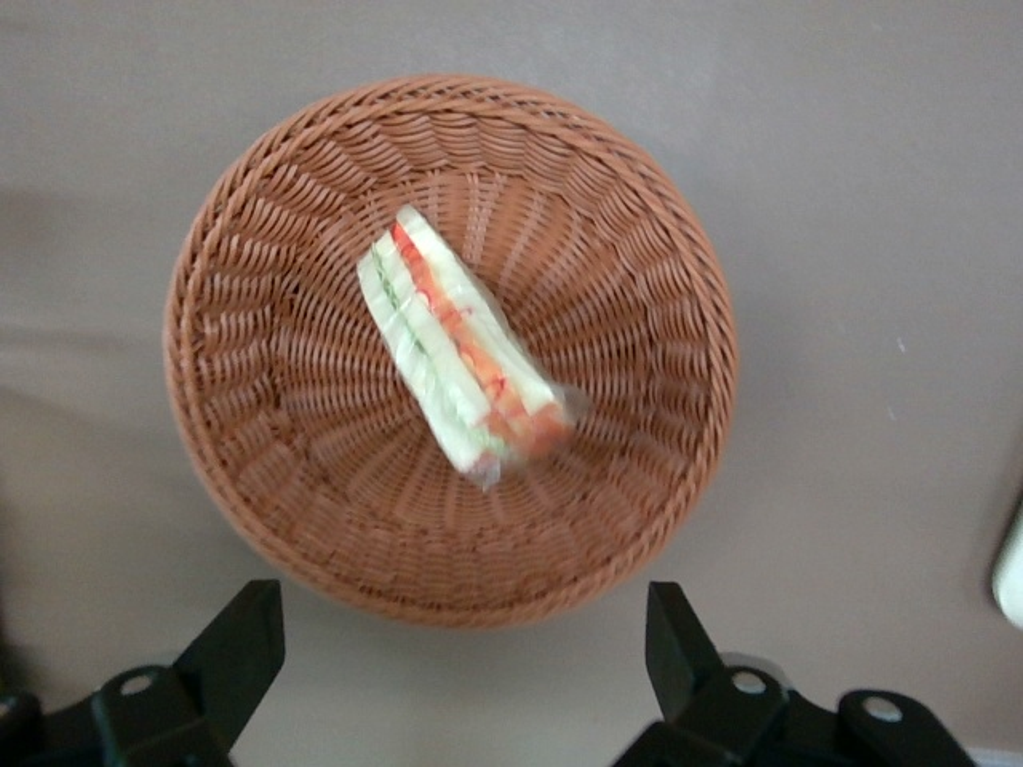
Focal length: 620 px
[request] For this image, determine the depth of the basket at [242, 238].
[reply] 312 millimeters
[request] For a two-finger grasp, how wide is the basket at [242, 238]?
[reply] 288 millimeters
